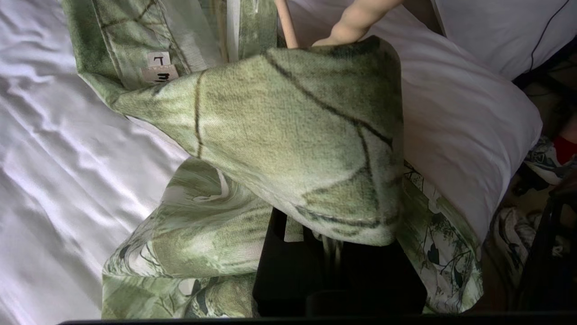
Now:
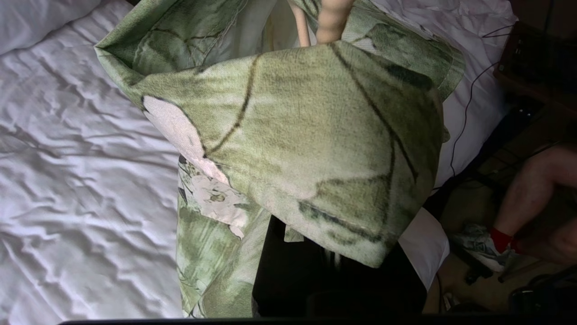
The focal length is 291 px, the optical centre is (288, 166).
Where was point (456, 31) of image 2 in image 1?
out of view
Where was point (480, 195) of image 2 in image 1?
[544, 103]
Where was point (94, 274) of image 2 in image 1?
[103, 126]
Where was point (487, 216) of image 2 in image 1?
[549, 127]
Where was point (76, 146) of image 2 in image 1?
out of view
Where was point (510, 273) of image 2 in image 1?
[563, 186]
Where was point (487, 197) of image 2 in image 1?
[552, 106]
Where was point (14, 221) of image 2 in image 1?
out of view
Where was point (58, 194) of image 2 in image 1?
[47, 29]
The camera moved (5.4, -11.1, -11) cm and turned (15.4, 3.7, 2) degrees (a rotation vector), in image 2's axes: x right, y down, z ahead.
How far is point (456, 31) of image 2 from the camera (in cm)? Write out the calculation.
In image 1: out of view, so can't triangulate
Estimated depth: about 121.3 cm
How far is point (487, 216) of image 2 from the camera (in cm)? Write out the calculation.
In image 1: (549, 127)
Lens distortion: small
Without the rotation = (549, 127) rotated by (-15.4, -3.7, -2) degrees = (516, 197)
Shift in x = 516 - 487 = 29 px
Pixels from centre = 516 - 288 = 228 px
Depth = (focal length * move right - pixels from centre * move ahead) / shift = (291 * 5.4 - 228 * (-11)) / 29 = (1571.4 - (-2508)) / 29 = 4079.4 / 29 = 140.7 cm
